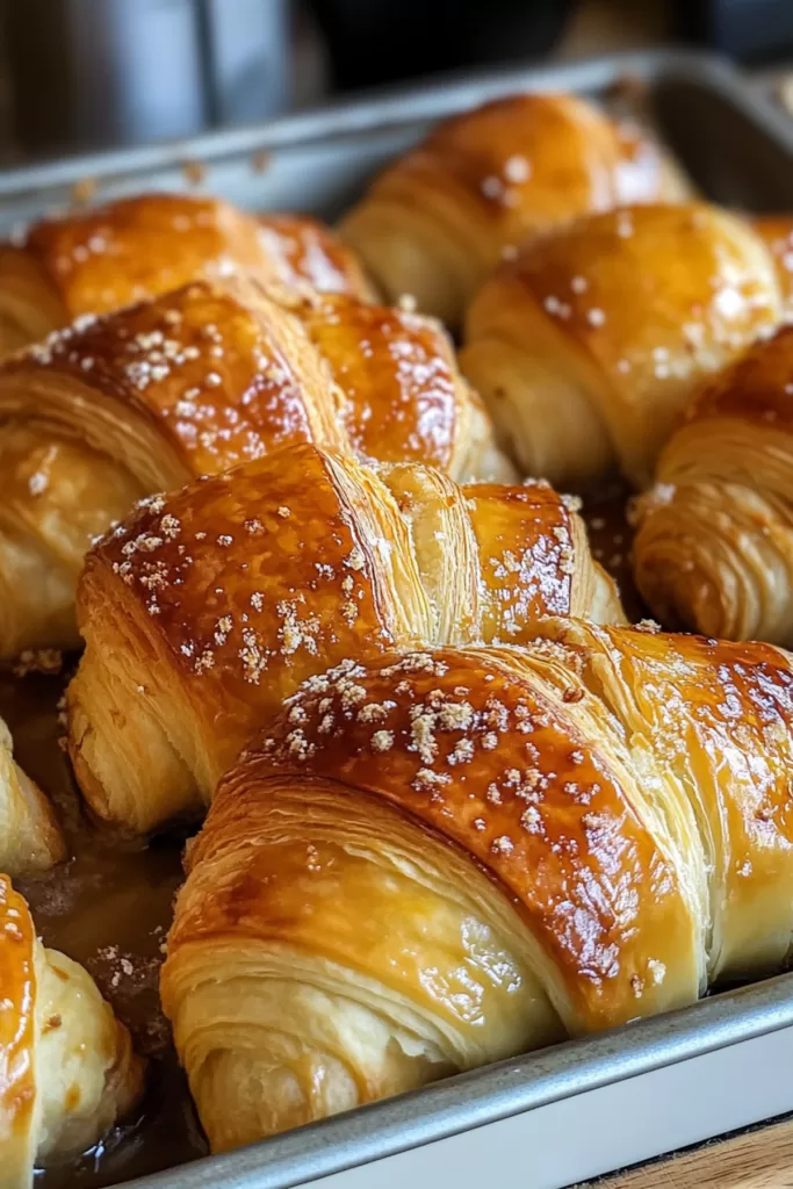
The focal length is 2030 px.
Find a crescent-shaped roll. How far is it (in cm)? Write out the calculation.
Location: (292, 607)
Opposite edges: (67, 693), (562, 503)
Apparent size = √((562 − 67)² + (693 − 503)²) = 530 px
Actual size ≈ 10.0 cm
Depth = focal length × actual size / apparent size = 2030 × 10.0 / 530 = 38.3 cm
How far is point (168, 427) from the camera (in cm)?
41.6
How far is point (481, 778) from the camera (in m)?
0.340
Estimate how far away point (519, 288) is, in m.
0.486
